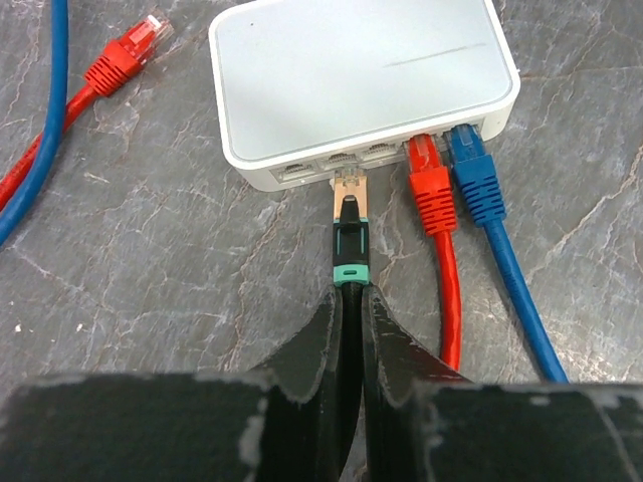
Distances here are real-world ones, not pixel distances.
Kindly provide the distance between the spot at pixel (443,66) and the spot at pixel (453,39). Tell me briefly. My estimate is 1.1 cm.
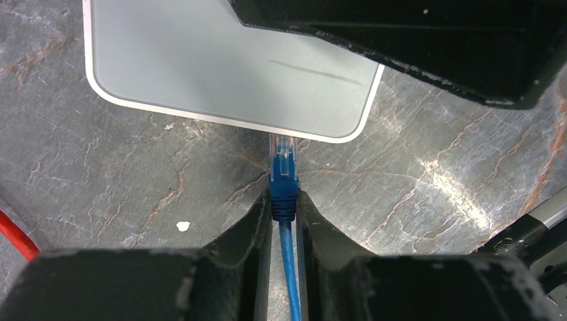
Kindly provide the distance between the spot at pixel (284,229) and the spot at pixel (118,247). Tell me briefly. My estimate is 9.3 cm.
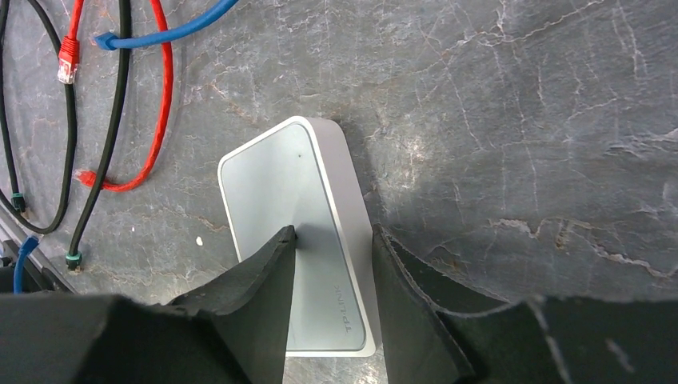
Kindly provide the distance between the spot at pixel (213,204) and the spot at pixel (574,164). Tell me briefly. My estimate is 19.4 cm.
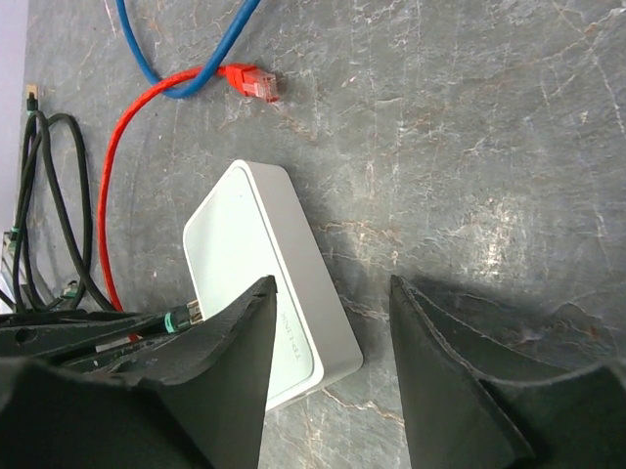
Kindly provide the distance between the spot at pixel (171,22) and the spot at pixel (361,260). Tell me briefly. My estimate is 23.1 cm.
